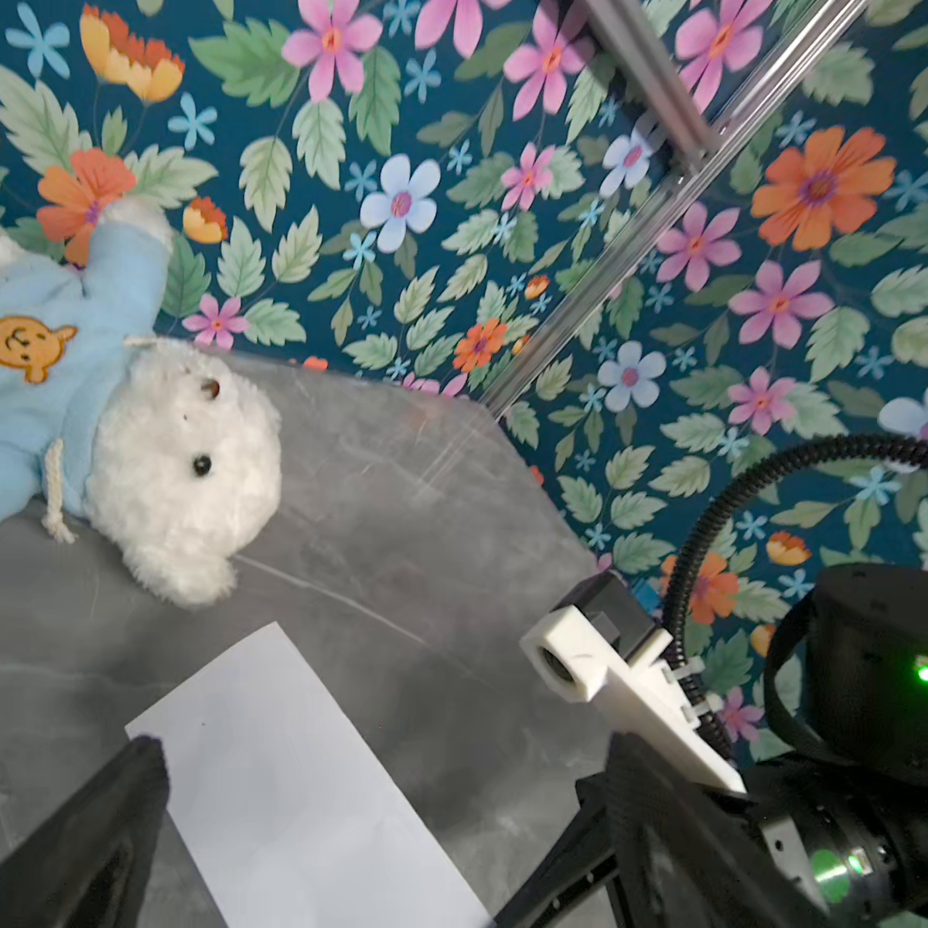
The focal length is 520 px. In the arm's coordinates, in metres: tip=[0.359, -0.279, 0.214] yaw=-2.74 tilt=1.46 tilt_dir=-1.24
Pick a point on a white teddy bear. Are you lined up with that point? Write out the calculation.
White teddy bear: pixel (18, 377)
Where the gripper would land if it went straight down: below the picture
Offset right in the picture ≈ -0.145 m
Offset up in the picture ≈ 0.180 m
Picture right, in the arm's axes = (cos(yaw), sin(yaw)) = (cos(-2.74), sin(-2.74)) = (-0.920, -0.391)
Picture up, in the arm's axes = (-sin(yaw), cos(yaw)) = (0.391, -0.920)
Move = offset right × picture right + offset up × picture up = -0.145 × (-0.920, -0.391) + 0.180 × (0.391, -0.920) = (0.204, -0.109) m
Goal = tip + move = (0.359, -0.279) + (0.204, -0.109) = (0.563, -0.388) m
Distance to move = √(0.204² + (-0.109)²) = 0.231 m
Lined up (within 0.02 m)? 0.231 ≥ 0.02, so no
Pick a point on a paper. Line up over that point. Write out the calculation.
Paper: pixel (307, 796)
Where the gripper would land if it went straight down: below the picture
Offset right in the picture ≈ 0.036 m
Offset up in the picture ≈ 0.047 m
Picture right, in the arm's axes = (cos(yaw), sin(yaw)) = (cos(-2.74), sin(-2.74)) = (-0.920, -0.391)
Picture up, in the arm's axes = (-sin(yaw), cos(yaw)) = (0.391, -0.920)
Move = offset right × picture right + offset up × picture up = 0.036 × (-0.920, -0.391) + 0.047 × (0.391, -0.920) = (-0.015, -0.057) m
Goal = tip + move = (0.359, -0.279) + (-0.015, -0.057) = (0.344, -0.336) m
Distance to move = √((-0.015)² + (-0.057)²) = 0.059 m
Lined up before moving (within 0.02 m)? 0.059 ≥ 0.02, so no
